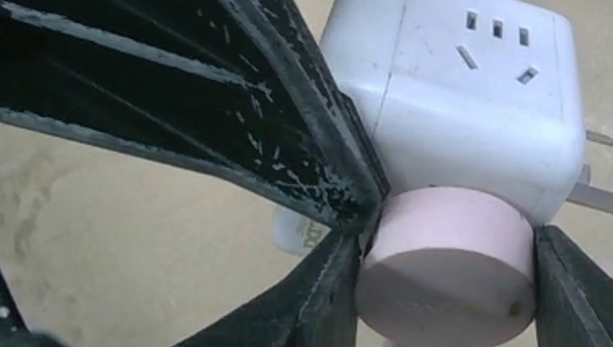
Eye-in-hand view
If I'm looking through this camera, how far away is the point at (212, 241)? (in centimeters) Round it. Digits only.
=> 36
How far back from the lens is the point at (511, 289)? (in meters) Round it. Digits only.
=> 0.13
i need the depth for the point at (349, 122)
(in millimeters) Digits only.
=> 130
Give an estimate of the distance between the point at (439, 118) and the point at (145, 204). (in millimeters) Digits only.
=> 275
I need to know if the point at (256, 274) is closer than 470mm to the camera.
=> Yep
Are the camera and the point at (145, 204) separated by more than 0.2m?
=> Yep
